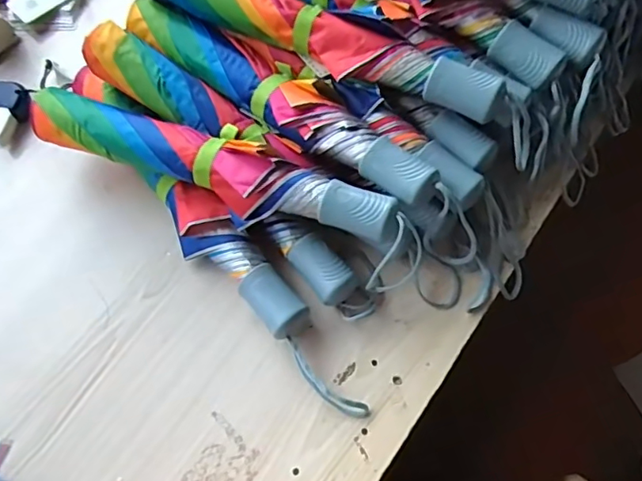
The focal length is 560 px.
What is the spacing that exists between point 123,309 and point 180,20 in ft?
0.878

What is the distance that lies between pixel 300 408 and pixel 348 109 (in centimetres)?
25.5

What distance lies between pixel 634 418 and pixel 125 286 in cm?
109.7

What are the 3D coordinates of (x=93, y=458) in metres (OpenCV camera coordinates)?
(-0.182, 0.174, 0.444)

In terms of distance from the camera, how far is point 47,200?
1.814ft

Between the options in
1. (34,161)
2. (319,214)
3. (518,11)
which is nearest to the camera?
(319,214)

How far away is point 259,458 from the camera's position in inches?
17.21

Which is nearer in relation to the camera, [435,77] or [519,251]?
[435,77]

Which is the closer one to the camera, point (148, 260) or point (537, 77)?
point (537, 77)

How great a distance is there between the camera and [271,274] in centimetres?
46.8

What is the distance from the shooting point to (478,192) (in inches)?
18.15

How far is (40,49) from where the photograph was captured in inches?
24.04

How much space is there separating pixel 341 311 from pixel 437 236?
105mm

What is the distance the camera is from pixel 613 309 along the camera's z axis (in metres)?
1.545

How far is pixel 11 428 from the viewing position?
17.84 inches

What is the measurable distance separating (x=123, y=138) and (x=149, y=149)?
0.026 metres

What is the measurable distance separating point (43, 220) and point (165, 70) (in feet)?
0.629

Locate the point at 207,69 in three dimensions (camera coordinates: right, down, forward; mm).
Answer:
(-102, -153, 497)

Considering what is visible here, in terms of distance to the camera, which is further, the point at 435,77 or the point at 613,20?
the point at 613,20

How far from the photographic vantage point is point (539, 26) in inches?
18.79

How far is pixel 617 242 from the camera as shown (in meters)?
1.563

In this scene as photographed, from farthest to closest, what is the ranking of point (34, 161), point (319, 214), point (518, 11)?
1. point (34, 161)
2. point (518, 11)
3. point (319, 214)

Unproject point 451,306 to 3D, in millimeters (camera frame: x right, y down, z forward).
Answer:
(112, 57, 476)
